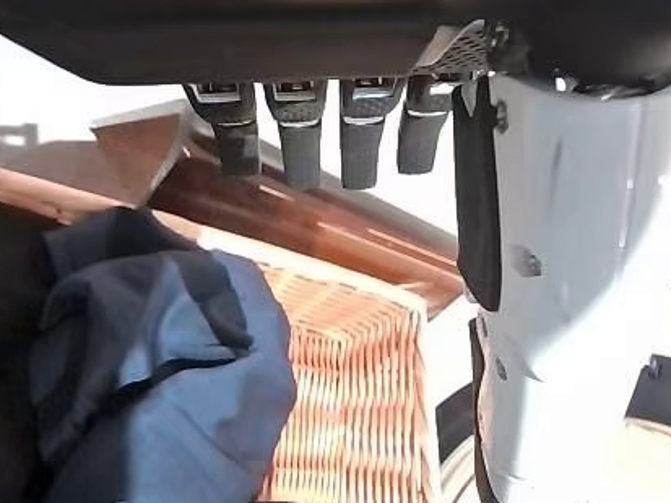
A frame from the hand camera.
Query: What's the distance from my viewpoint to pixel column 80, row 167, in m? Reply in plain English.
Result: In this image, the depth of pixel column 80, row 167 is roughly 0.566 meters.
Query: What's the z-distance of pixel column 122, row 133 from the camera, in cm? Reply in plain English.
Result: Relative to the camera, pixel column 122, row 133 sits at a depth of 58.9 centimeters.
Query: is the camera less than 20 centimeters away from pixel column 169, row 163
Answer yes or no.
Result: no
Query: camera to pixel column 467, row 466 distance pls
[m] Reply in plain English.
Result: The z-distance from the camera to pixel column 467, row 466 is 0.419 meters.
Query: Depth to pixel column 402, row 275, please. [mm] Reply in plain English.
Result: The depth of pixel column 402, row 275 is 388 millimeters.
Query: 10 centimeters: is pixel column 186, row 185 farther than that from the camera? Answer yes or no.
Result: yes
